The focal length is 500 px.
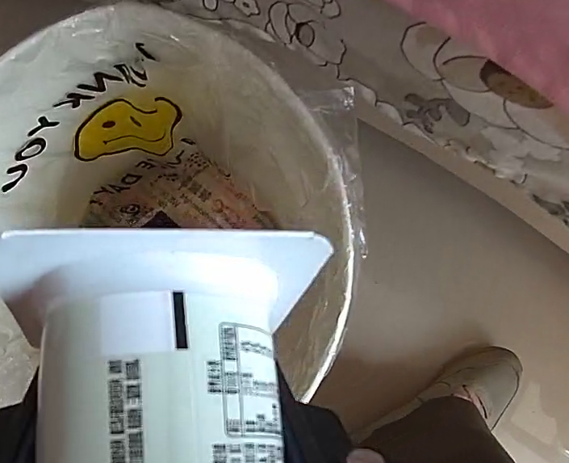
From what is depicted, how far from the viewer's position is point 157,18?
235 mm

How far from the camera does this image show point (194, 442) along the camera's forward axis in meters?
0.068

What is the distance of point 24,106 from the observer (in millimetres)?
274

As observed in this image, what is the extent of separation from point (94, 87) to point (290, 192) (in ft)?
0.476

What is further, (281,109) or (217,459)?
(281,109)

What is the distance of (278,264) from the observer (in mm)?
91

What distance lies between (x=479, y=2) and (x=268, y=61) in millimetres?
134

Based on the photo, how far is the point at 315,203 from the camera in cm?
26.0

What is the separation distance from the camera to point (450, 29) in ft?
0.446

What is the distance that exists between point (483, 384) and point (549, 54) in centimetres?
42.0

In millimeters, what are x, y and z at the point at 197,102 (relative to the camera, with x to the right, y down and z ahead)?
(-55, -85, 313)

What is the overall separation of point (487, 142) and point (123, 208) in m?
0.372

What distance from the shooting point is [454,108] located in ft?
0.648

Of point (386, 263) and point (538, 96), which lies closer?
point (538, 96)

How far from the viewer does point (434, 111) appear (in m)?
0.214

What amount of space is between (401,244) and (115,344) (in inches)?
19.09

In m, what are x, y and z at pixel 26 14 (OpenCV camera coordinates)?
(-0.312, -0.283, 0.524)

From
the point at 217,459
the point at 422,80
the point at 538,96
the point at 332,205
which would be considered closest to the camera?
the point at 217,459

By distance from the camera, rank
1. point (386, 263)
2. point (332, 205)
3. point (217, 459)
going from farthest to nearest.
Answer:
1. point (386, 263)
2. point (332, 205)
3. point (217, 459)

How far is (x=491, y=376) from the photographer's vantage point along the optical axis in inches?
18.65

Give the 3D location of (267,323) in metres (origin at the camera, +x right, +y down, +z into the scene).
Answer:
(-0.003, 0.017, 0.090)

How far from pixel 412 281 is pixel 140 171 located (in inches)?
12.09

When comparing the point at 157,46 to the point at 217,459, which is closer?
the point at 217,459
